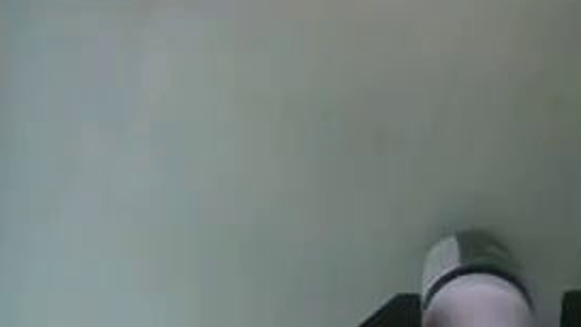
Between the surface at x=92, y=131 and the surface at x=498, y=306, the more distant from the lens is the surface at x=92, y=131.
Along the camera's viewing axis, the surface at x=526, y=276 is 130 millimetres out.
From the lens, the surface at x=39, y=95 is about 143 millimetres away.
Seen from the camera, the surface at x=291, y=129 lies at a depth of 135 millimetres.
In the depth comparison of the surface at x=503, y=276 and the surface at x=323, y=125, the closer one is the surface at x=503, y=276.
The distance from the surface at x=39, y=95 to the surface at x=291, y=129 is 49 millimetres.
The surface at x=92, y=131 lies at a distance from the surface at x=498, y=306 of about 85 millimetres.
